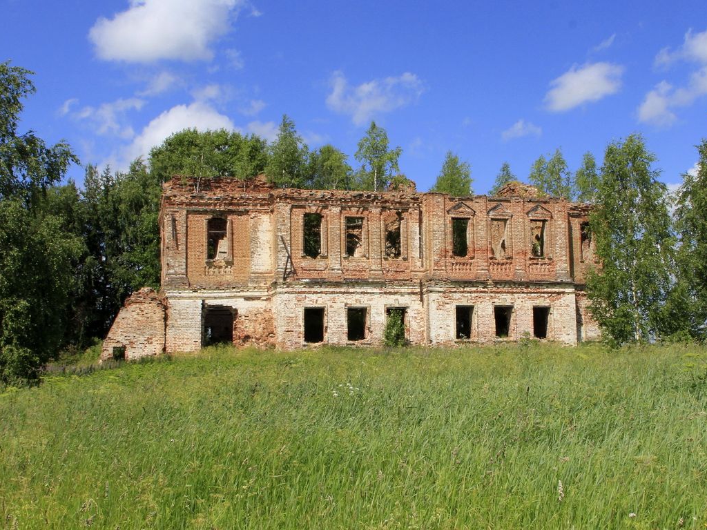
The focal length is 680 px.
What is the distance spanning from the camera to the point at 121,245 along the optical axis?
1391 inches

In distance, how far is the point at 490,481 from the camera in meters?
6.44

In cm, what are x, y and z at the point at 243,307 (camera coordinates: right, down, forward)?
(-399, 154, 2460)

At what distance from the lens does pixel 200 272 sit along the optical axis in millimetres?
24623

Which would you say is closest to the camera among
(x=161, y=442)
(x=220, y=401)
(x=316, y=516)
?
(x=316, y=516)

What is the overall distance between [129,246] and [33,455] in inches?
1155

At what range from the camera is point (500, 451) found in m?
7.10

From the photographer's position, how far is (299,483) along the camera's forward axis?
22.4 ft

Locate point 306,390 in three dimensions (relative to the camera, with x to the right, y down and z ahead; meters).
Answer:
(-0.71, 1.89, 10.18)

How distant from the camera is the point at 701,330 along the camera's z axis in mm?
21405

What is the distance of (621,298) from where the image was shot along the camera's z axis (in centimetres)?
2183

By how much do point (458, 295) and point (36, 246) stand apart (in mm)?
14014

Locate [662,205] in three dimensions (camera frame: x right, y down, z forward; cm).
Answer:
(1005, -192, 2183)

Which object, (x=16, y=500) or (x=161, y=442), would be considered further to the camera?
(x=161, y=442)

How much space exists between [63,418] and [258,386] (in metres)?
2.82

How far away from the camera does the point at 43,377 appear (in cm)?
1713

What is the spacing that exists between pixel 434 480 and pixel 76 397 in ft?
23.6

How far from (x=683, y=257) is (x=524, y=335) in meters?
6.02

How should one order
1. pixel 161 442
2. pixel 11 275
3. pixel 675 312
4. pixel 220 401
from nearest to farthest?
pixel 161 442 → pixel 220 401 → pixel 11 275 → pixel 675 312

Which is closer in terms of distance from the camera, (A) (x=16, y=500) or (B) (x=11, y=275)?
(A) (x=16, y=500)

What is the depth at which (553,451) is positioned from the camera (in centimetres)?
724

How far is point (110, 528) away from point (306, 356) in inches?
589
